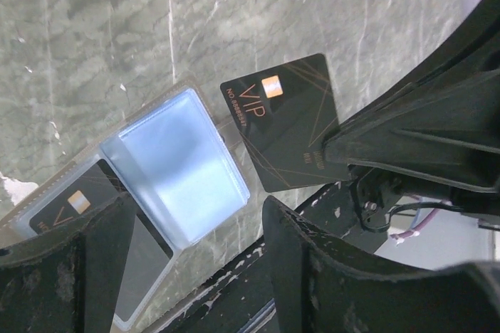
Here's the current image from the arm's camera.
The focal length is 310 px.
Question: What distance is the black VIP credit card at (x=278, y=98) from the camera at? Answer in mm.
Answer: approx. 160 mm

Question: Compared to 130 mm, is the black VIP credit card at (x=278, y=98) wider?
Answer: no

